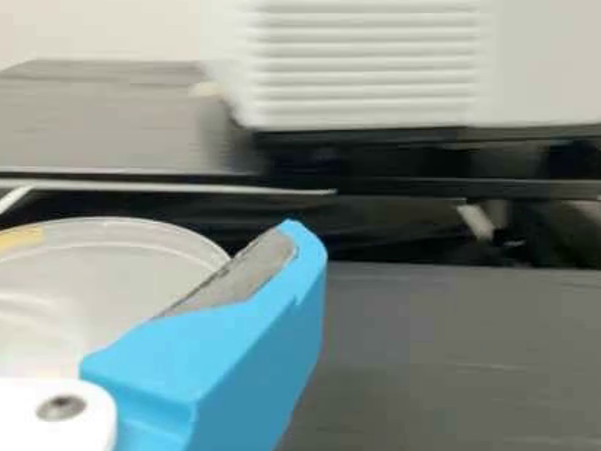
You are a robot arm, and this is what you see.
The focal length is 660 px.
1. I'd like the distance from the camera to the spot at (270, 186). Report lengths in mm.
approx. 459mm
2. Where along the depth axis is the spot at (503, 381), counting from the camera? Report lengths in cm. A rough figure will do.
approx. 23cm
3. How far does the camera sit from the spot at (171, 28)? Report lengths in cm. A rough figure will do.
approx. 112cm
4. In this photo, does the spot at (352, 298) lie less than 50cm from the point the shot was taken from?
yes
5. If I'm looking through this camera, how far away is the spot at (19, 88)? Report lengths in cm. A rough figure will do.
approx. 76cm
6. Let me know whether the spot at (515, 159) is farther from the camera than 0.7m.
no
